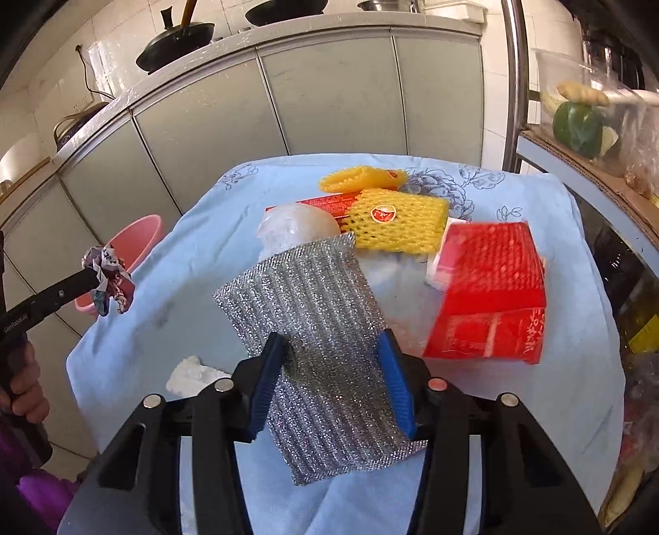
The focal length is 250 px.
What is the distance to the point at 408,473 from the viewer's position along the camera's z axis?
9.8 cm

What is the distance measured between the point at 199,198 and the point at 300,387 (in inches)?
30.08

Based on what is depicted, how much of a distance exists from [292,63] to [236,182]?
451 millimetres

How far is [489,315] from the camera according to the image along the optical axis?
0.351 feet

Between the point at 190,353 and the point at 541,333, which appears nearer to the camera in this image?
the point at 541,333

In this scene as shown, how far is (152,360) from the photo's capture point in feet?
0.583

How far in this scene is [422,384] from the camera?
7.7cm

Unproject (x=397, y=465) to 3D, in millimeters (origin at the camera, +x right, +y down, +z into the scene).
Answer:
(36, 103, 103)

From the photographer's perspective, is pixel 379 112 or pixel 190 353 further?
pixel 379 112

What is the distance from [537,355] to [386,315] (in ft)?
0.350

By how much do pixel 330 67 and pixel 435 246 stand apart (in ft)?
2.180

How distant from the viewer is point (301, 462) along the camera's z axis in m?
0.102

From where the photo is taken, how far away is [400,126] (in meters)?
0.709

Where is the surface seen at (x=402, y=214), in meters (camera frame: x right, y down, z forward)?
(0.053, -0.042, 0.177)

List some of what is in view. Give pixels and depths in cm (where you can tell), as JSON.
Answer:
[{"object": "silver mesh scouring cloth", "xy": [313, 313]}, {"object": "paper ball", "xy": [109, 280]}, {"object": "bin", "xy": [136, 243], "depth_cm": 40.0}, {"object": "white wad", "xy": [190, 375], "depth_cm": 15.1}, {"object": "red packet", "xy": [490, 296]}, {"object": "clear plastic bag ball", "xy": [297, 226]}]

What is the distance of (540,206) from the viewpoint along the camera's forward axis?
0.626 feet

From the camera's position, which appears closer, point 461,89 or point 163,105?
point 163,105

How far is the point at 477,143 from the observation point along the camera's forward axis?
31.73 inches
